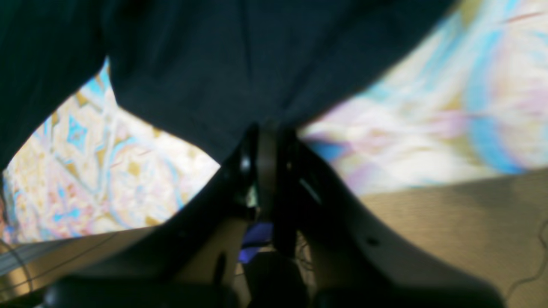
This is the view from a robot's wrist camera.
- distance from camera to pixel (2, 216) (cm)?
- It's 33 cm away.
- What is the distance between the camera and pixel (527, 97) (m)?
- Estimated at 0.08 m.
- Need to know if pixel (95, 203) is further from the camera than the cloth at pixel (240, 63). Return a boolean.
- True
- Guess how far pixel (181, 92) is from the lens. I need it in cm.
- It's roughly 14 cm from the lens.
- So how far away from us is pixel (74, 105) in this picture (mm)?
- The camera is 204 mm from pixel (74, 105).
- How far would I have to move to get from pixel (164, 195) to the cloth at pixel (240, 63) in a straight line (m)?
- Close to 0.11 m.
